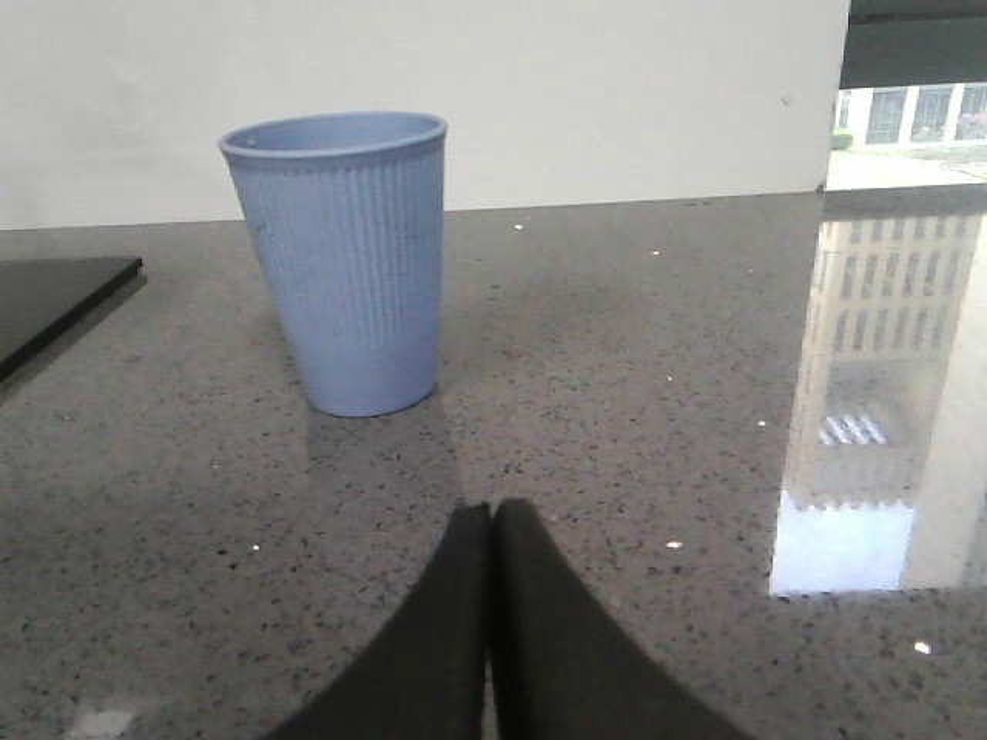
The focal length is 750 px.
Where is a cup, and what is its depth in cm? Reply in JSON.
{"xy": [346, 256], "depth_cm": 26.1}
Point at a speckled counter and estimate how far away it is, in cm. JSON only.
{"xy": [879, 477], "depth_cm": 25.1}
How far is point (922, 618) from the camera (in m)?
0.197
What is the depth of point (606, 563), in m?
0.220
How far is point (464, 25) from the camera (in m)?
0.516
